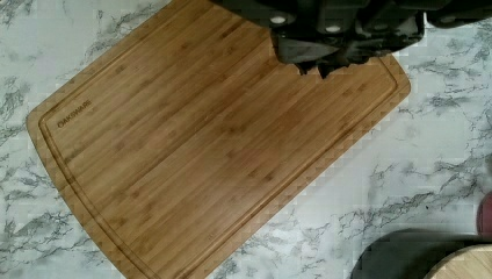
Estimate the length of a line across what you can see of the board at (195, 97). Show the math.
Real size ≈ 29.4 cm
Edges: (135, 29), (288, 200)
Size in pixels = sqrt((288 - 135)^2 + (200 - 29)^2) = 229 px
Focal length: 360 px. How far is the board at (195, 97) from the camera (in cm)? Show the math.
Distance = focal length * real size / size in pixels = 360 * 29.4 / 229 = 46.2 cm
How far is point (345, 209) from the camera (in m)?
0.431
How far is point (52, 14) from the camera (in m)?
0.482
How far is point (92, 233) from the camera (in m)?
0.422
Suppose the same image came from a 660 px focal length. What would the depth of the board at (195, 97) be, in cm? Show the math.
Distance = focal length * real size / size in pixels = 660 * 29.4 / 229 = 84.7 cm
